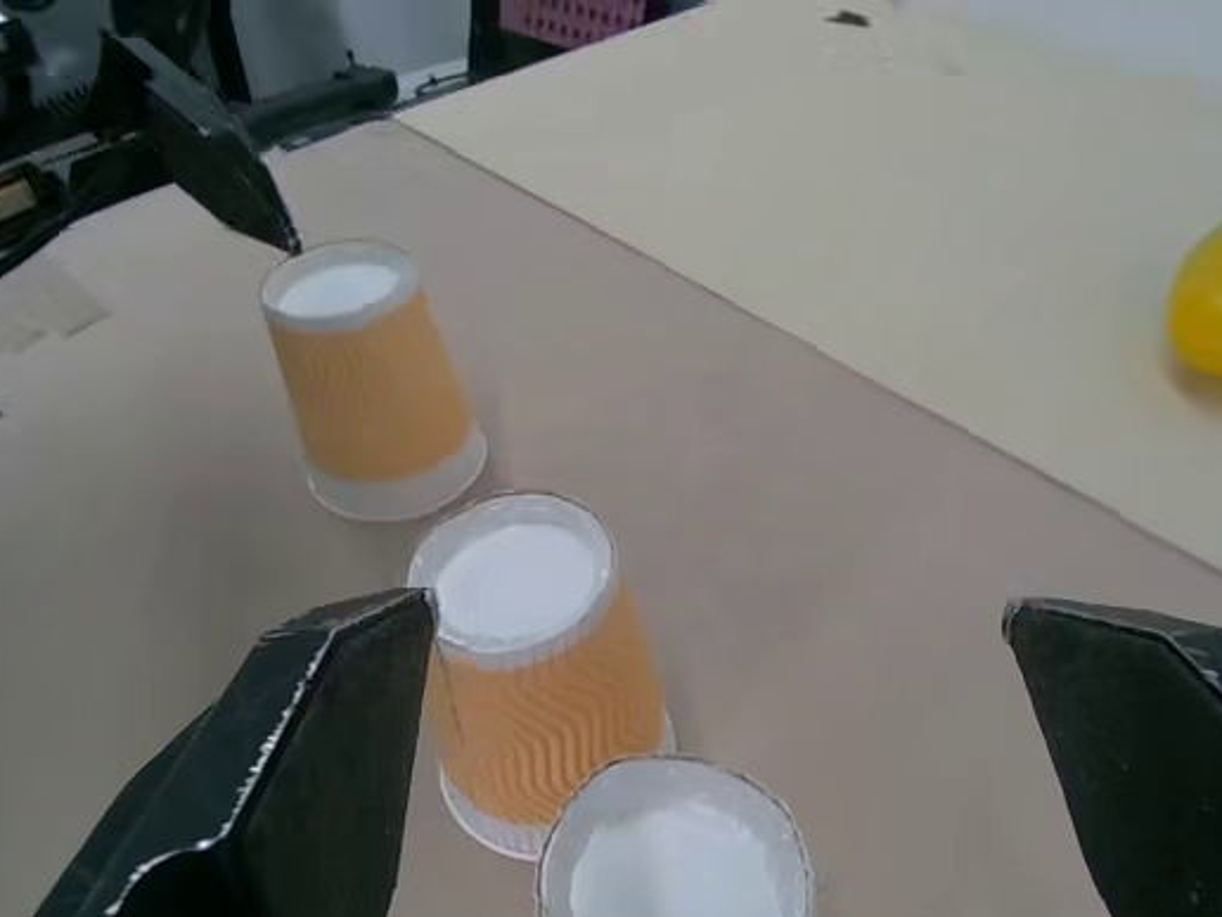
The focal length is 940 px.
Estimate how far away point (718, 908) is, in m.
0.173
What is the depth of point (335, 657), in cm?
7.3
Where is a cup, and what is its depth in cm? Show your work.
Pixel: (394, 444)
Edges: (311, 249), (419, 515)
Span in pixels = sqrt((419 - 311)^2 + (515 - 249)^2) = 287 px
Actual span: about 10.2 cm
Depth = focal length * actual span / span in pixels = 940 * 10.2 / 287 = 33.4 cm
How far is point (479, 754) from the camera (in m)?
0.234
